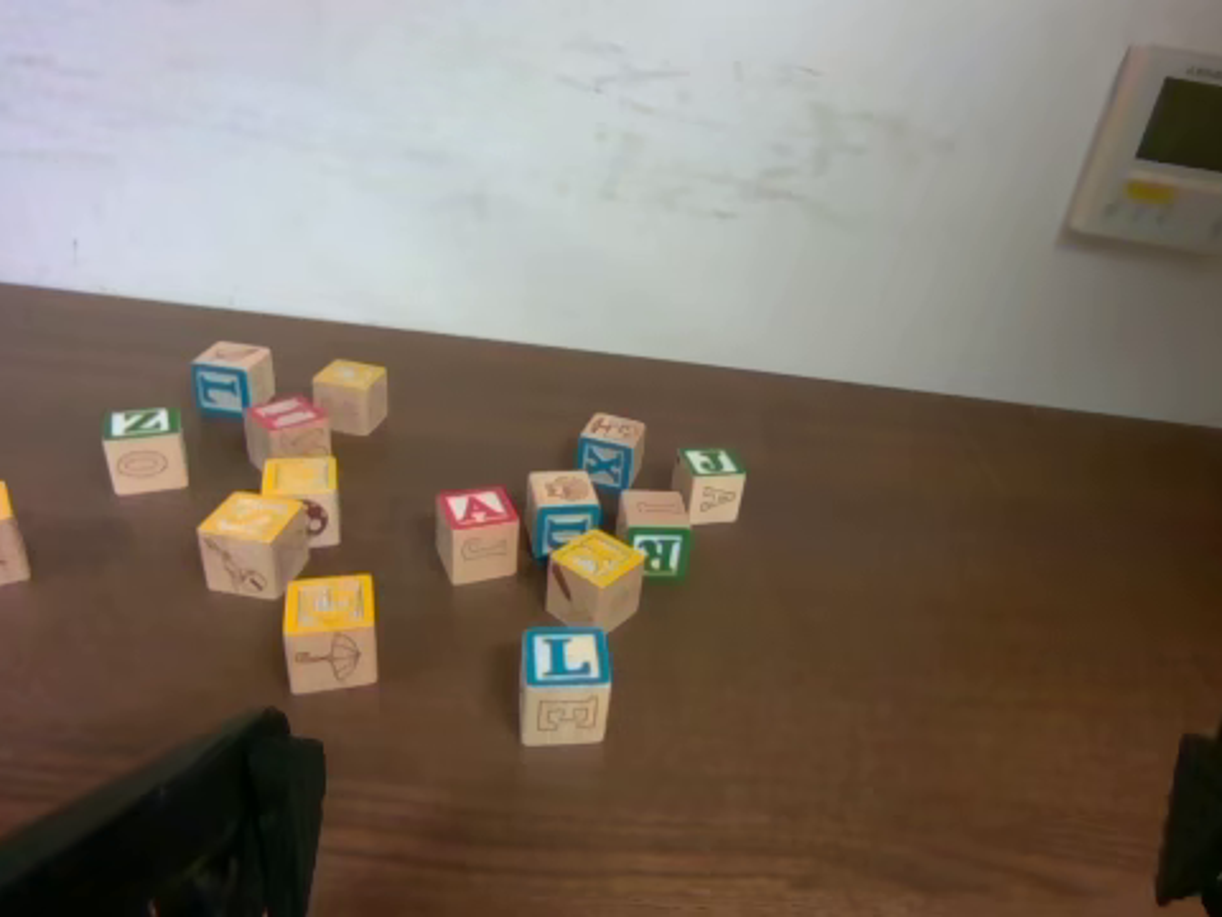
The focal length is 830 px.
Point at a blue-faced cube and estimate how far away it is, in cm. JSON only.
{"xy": [232, 370], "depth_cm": 45.8}
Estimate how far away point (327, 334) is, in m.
0.58
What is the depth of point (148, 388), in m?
0.48
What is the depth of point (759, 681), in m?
0.35
